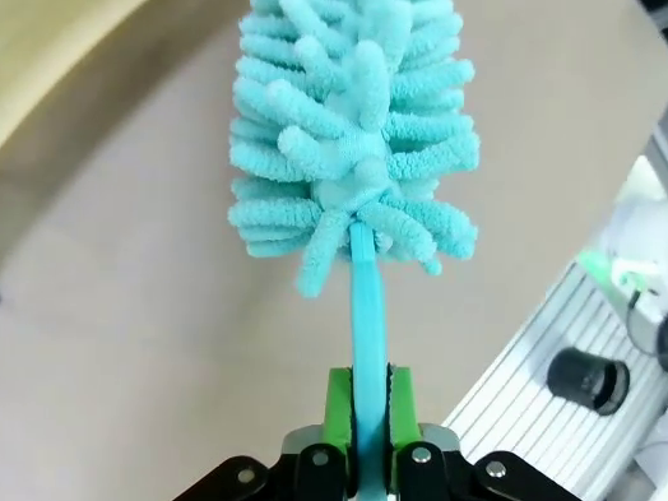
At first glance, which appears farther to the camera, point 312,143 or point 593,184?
point 593,184

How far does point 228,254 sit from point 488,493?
1.005 ft

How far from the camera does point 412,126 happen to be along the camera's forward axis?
0.15 meters

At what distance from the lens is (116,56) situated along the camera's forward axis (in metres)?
0.34

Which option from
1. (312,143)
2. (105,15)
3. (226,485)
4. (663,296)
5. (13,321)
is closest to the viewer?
(226,485)

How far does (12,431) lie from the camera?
0.32m

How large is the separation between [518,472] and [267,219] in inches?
4.12

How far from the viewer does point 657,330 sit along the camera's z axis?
26.37 inches

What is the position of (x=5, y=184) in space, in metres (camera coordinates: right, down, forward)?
(-0.278, -0.059, 0.320)

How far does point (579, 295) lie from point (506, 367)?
16.4 cm

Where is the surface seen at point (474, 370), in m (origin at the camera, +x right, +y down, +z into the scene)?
(0.137, 0.116, 0.424)

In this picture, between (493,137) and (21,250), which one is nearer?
(21,250)

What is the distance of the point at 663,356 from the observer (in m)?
0.68

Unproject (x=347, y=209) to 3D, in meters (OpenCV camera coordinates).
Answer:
(0.004, -0.012, 0.141)

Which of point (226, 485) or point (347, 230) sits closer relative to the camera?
point (226, 485)

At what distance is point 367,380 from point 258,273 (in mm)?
257

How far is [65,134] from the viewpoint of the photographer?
33.3cm

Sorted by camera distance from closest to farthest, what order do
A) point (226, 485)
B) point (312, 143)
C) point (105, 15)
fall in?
point (226, 485), point (312, 143), point (105, 15)

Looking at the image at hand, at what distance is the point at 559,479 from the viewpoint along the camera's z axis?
0.63 metres

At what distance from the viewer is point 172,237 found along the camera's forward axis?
357 millimetres

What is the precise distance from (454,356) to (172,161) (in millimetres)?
305

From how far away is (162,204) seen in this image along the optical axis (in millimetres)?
355

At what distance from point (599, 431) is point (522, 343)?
25.8 cm
